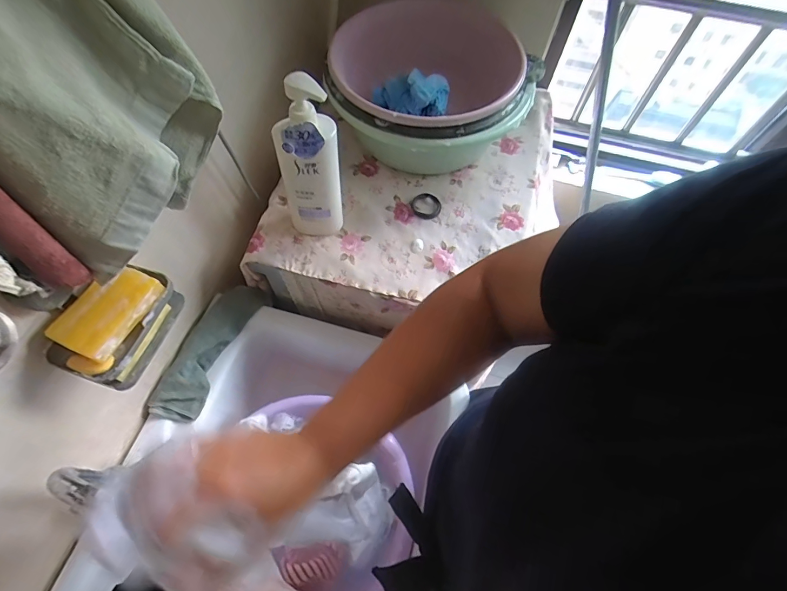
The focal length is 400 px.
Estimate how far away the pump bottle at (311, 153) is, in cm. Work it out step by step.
Endpoints: (300, 70), (311, 235)
Actual size: about 24.5 cm
Size in the image = sqrt((311 - 300)^2 + (235 - 70)^2) = 165 px
Distance = focal length * actual size / size in the image = 400 * 24.5 / 165 = 59.4 cm
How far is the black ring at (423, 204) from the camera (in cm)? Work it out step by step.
Endpoints: (409, 206), (441, 206)
Actual size: about 5.9 cm
Size in the image = 441 - 409 = 32 px
Distance = focal length * actual size / size in the image = 400 * 5.9 / 32 = 73.8 cm
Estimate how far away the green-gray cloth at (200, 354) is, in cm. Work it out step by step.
Endpoints: (250, 287), (163, 419)
Actual size: about 27.5 cm
Size in the image = sqrt((250 - 163)^2 + (419 - 287)^2) = 158 px
Distance = focal length * actual size / size in the image = 400 * 27.5 / 158 = 69.6 cm
